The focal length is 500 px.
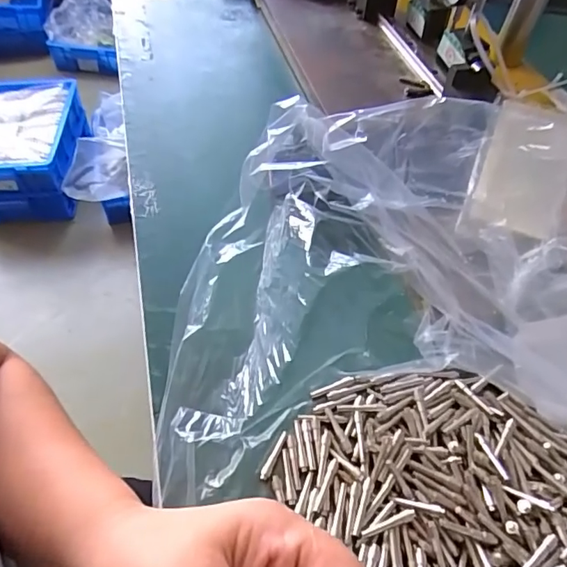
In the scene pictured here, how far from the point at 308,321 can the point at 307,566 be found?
11.9 centimetres

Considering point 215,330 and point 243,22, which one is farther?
point 243,22

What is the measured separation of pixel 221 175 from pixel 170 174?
0.047 m

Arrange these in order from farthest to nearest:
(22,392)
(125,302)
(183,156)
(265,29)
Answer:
(125,302)
(265,29)
(183,156)
(22,392)

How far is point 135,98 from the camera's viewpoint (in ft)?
1.678

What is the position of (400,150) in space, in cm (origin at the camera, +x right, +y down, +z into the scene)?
(7.3, -8.4, 30.6)

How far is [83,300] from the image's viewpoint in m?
1.322

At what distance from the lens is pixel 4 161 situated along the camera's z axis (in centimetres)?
129.5

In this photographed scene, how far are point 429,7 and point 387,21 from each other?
5.1 centimetres

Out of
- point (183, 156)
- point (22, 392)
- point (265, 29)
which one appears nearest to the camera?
point (22, 392)

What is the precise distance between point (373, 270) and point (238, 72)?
1.207 feet

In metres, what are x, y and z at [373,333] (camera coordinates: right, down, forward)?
(0.055, 0.029, 0.308)

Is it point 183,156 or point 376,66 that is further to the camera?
point 376,66

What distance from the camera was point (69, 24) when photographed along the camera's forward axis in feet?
6.395

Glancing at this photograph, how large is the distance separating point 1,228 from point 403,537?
1.502m

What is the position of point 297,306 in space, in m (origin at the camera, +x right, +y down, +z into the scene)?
(0.008, 0.012, 0.288)

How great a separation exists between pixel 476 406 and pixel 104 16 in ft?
7.125

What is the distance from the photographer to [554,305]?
31.9 centimetres

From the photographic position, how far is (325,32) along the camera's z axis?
56.5cm

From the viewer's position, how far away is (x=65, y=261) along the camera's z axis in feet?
4.580

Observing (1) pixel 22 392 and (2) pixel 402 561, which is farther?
(1) pixel 22 392

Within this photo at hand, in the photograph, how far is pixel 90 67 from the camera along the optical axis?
197.1 cm

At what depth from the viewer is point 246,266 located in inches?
13.46
